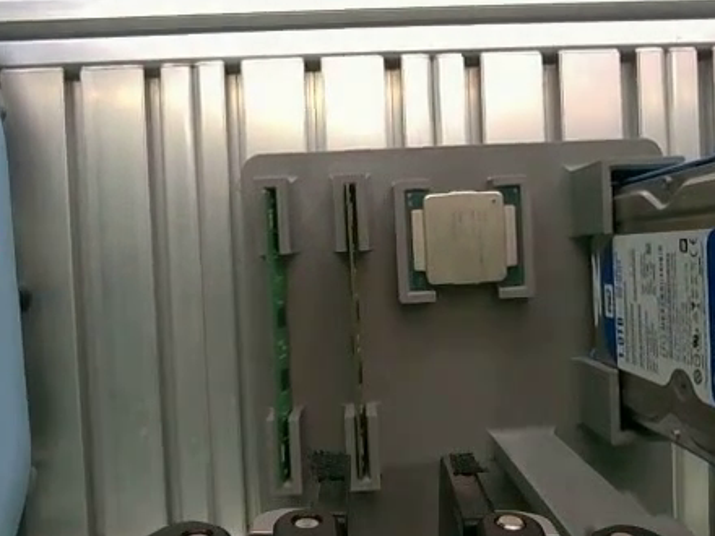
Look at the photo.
* **distance camera to the surface at (x=634, y=353):** 26.5cm.
* **est. distance the tabletop at pixel (x=127, y=202) to the ram at pixel (x=278, y=340):** 10.5cm.
* **distance camera to the surface at (x=533, y=72):** 32.1cm.
* **the surface at (x=65, y=54) range from camera:** 31.7cm.
